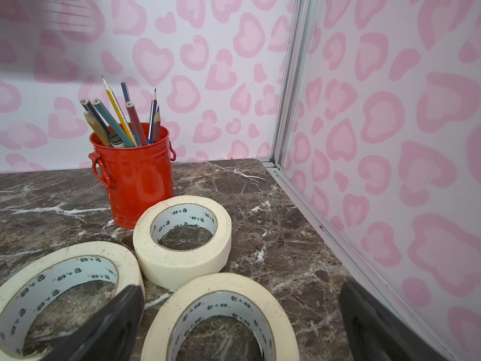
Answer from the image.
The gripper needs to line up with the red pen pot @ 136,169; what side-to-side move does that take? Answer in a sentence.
It comes to 0.124 m to the left.
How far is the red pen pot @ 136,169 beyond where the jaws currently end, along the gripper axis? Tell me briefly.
0.160 m forward.
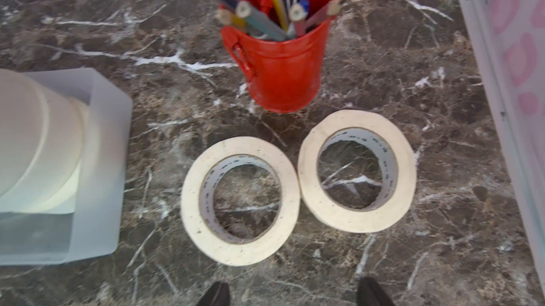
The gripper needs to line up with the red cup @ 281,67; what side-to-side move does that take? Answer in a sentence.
It comes to 0.008 m to the left.
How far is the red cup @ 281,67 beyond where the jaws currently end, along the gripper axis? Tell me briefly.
0.149 m forward.
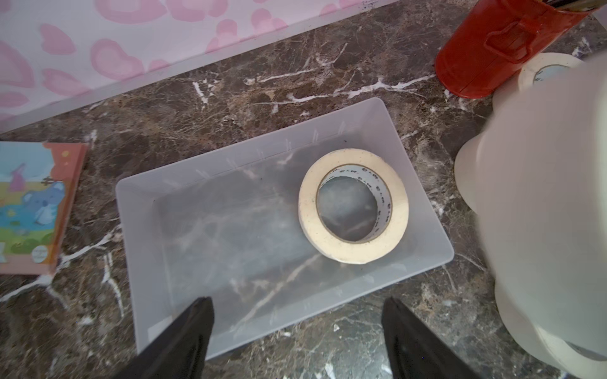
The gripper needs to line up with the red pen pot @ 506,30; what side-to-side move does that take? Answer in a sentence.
It comes to 0.213 m to the right.
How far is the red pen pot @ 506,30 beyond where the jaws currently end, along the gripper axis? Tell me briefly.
0.198 m forward.
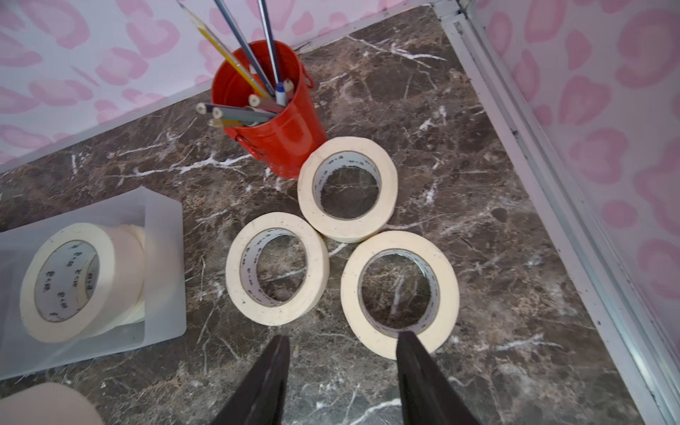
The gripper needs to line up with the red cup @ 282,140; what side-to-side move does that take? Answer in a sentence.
It comes to 0.059 m to the left.
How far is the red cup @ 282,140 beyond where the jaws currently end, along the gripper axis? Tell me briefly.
0.188 m forward.
